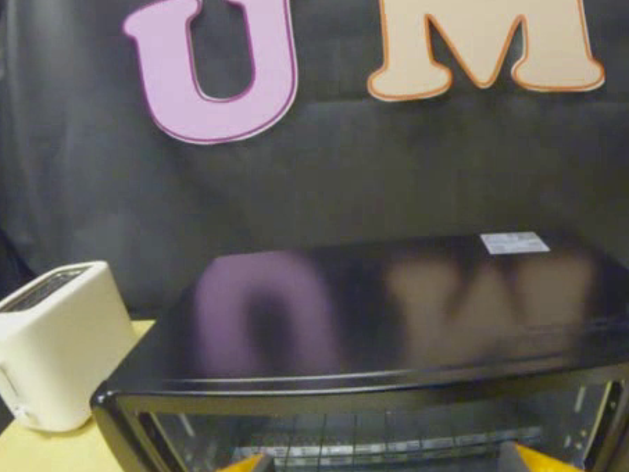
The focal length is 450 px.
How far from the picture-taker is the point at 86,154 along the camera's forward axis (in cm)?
69.1

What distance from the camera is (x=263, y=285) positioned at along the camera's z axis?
304 millimetres

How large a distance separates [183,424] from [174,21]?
2.097 feet

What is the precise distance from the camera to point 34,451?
392 mm

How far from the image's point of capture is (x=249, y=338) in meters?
0.235

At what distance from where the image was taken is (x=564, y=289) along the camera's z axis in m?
0.235

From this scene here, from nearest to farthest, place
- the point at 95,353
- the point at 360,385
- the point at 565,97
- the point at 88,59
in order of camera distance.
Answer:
the point at 360,385, the point at 95,353, the point at 565,97, the point at 88,59

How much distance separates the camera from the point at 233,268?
343mm

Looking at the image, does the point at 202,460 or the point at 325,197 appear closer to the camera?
the point at 202,460

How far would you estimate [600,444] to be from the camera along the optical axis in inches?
7.44

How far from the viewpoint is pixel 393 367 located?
7.48 inches

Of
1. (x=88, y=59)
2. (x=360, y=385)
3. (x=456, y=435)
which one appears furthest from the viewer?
(x=88, y=59)

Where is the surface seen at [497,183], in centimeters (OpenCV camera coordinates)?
(25.8, -9.1, 61.1)

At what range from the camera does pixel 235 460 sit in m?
0.291

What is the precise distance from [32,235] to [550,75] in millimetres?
908

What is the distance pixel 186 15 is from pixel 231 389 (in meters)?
0.641

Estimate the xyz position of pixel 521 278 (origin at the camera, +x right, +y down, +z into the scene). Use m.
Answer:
(0.127, 0.028, 0.258)

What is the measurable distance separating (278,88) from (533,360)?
21.82 inches

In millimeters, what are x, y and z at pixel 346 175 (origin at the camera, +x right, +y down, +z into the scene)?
(43, -99, 642)

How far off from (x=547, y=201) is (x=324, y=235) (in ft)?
1.111

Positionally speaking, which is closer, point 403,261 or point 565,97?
point 403,261

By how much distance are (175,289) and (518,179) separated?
58.1cm
